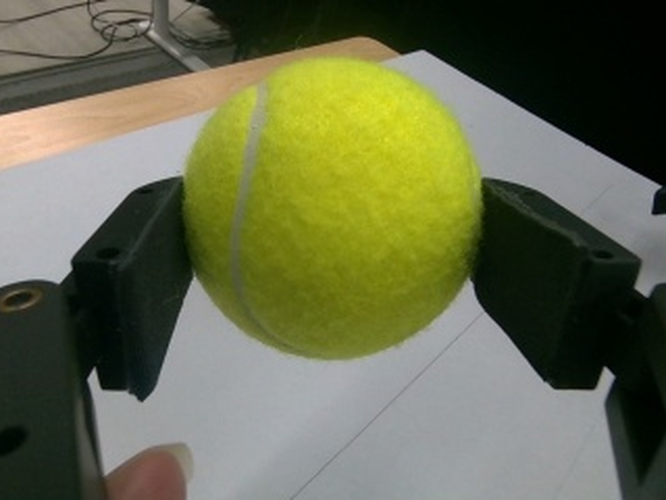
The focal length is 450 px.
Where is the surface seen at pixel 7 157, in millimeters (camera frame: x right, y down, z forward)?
(-268, -76, 351)

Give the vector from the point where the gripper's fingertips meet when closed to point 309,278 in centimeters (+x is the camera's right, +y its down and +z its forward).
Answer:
(-0.2, 1.0, -2.1)

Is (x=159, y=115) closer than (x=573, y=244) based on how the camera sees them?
No

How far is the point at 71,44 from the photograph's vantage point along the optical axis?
1.739 m

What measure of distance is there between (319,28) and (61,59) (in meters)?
1.003

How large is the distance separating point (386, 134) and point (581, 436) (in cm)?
27.4

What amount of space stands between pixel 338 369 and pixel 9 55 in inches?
77.46

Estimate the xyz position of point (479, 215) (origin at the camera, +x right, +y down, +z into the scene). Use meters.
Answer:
(0.032, -0.008, 0.101)

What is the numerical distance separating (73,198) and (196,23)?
2097mm

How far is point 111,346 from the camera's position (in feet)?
0.250

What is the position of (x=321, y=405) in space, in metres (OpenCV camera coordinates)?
(-0.007, 0.086, 0.249)

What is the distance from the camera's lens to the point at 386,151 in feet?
0.281

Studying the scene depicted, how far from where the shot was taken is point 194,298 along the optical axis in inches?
10.79

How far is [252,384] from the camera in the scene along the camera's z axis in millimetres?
247

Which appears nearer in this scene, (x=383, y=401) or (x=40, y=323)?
(x=40, y=323)

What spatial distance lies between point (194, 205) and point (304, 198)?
2.6 cm

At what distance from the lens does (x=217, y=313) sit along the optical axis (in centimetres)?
27.2

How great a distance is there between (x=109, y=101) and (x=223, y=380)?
1.096 feet

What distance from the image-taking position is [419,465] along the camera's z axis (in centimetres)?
24.1

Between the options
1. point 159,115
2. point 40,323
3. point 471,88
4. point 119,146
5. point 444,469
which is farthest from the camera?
point 471,88

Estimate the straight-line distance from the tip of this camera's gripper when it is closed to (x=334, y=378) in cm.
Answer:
17.4

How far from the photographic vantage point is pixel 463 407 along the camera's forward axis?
27.2 cm

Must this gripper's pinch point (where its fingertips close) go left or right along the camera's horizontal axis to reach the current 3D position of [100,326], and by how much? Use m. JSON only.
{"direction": "left", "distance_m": 0.037}

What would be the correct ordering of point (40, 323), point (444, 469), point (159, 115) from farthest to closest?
1. point (159, 115)
2. point (444, 469)
3. point (40, 323)

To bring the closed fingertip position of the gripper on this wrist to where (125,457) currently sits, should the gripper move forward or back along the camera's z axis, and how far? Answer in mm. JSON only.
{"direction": "forward", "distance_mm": 97}

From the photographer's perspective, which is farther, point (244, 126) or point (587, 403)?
point (587, 403)

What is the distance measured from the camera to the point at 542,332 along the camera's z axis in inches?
3.45
